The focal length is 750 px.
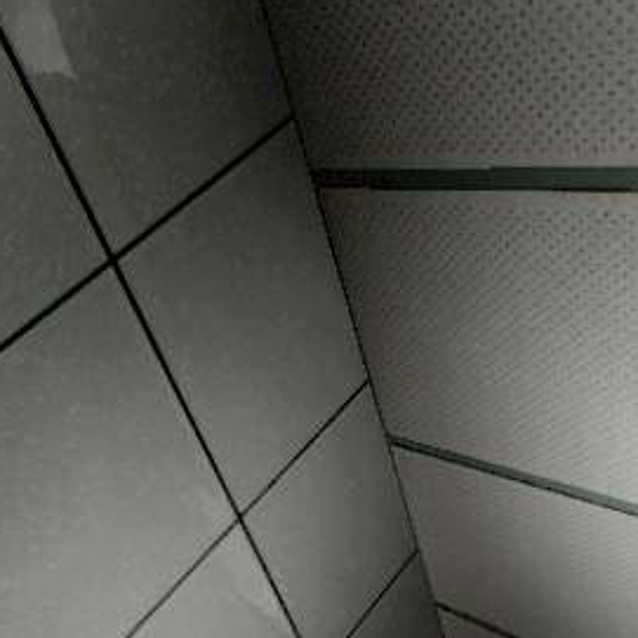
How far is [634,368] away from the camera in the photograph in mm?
1987

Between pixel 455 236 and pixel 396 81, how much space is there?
41 centimetres

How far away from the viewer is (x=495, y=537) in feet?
8.95

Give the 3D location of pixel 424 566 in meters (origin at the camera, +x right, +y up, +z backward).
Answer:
(0.45, -1.06, -3.15)

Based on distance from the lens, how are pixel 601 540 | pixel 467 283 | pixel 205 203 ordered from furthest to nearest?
pixel 601 540 → pixel 467 283 → pixel 205 203

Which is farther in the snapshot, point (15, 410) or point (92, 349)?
point (92, 349)

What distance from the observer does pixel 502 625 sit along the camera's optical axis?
304 cm

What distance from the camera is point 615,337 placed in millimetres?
1971

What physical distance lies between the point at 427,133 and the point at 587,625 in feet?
6.00

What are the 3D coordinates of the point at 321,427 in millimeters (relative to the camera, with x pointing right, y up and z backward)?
(1, -372, -2516)

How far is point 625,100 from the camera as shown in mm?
1669

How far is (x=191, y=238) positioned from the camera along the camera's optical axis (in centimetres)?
199

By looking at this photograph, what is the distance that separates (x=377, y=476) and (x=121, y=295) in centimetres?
137

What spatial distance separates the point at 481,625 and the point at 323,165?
2.08 metres

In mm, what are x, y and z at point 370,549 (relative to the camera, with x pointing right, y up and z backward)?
(199, -904, -2868)

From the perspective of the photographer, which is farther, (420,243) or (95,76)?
(420,243)

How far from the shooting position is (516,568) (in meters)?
2.76

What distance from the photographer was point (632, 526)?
229 cm

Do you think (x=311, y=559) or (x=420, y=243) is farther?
(x=311, y=559)

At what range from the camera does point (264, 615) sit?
2.43 m

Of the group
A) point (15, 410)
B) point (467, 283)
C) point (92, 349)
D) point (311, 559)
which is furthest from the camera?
point (311, 559)

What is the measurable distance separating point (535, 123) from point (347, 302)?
875mm

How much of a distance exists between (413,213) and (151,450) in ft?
3.06
